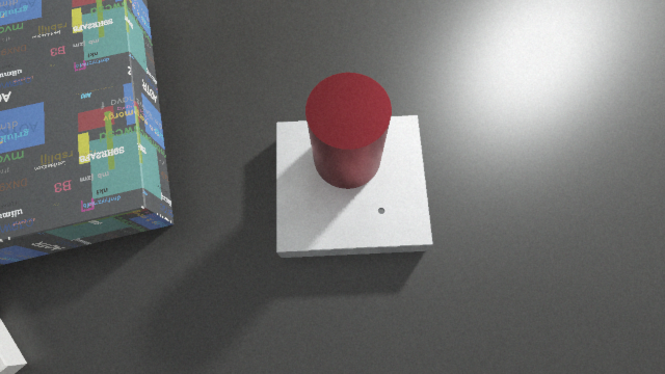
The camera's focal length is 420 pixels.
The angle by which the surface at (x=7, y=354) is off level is 89 degrees.
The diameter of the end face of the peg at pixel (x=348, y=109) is 4.6 cm.
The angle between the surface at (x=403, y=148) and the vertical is 90 degrees.
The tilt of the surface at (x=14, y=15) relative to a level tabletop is 0 degrees.
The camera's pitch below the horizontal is 72 degrees.
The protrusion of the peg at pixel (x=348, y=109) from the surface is 6.6 cm.
